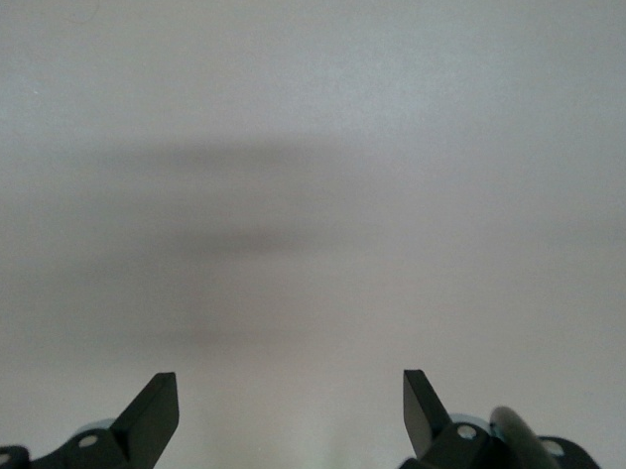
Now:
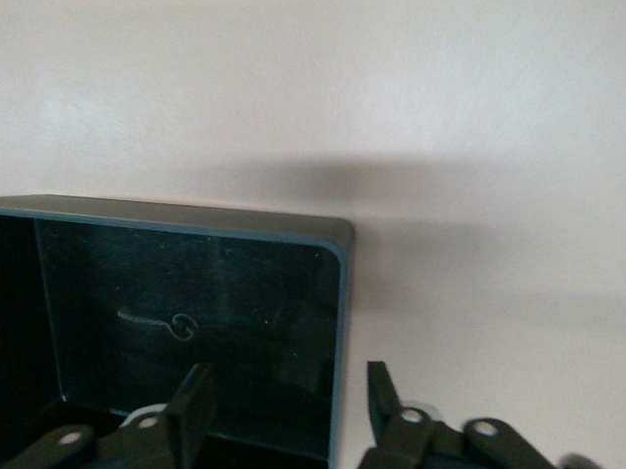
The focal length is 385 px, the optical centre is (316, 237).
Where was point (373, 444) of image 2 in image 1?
on the gripper
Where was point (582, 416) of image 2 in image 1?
[526, 289]
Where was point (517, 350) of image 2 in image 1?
[493, 255]
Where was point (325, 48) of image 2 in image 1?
[386, 78]
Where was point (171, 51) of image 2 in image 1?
[278, 75]
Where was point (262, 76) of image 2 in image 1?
[344, 95]
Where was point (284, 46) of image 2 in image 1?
[359, 76]
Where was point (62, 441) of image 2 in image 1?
on the gripper
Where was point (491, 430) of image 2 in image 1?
on the gripper
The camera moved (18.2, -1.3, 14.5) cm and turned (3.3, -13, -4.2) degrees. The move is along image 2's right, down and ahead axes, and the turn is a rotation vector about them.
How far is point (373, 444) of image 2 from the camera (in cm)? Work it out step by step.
In image 1: it moves with the camera, so can't triangulate
Depth by eye ~ 33.1 cm
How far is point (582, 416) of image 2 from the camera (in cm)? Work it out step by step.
In image 1: (526, 289)
Lens distortion: small
With the camera's turn undone = (526, 289) rotated by (-3.3, 13, 4.2) degrees = (655, 345)
Shift in x = 655 - 582 = 73 px
Pixels from centre = 655 - 316 = 339 px
Depth = (focal length * move right - pixels from centre * move ahead) / shift = (385 * 18.2 - 339 * 14.5) / 73 = (7007 - 4915.5) / 73 = 2091.5 / 73 = 28.7 cm
